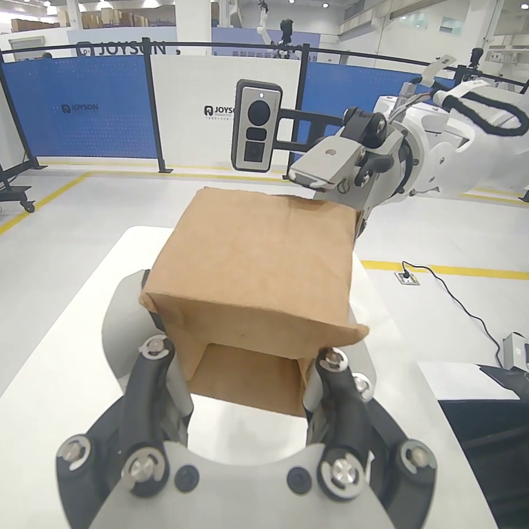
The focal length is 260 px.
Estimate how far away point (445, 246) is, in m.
1.976
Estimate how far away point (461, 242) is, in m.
2.034
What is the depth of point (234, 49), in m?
2.500
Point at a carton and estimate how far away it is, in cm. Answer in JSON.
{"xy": [253, 264], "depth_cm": 9.9}
